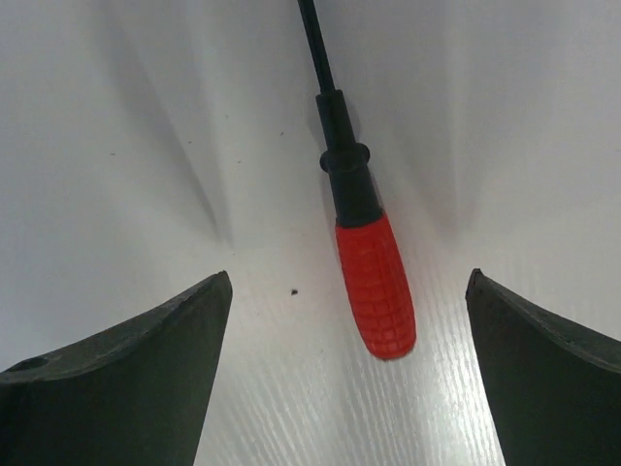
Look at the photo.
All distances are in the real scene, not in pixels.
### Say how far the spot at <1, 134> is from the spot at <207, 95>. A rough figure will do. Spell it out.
seven centimetres

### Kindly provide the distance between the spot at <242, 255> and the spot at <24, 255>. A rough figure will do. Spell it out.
nine centimetres

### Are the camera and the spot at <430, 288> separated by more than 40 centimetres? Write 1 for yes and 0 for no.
0

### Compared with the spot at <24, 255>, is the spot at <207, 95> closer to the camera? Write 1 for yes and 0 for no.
1

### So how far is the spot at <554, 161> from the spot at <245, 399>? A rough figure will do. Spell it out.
seventeen centimetres

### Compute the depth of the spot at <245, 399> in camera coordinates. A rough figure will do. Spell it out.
twenty centimetres

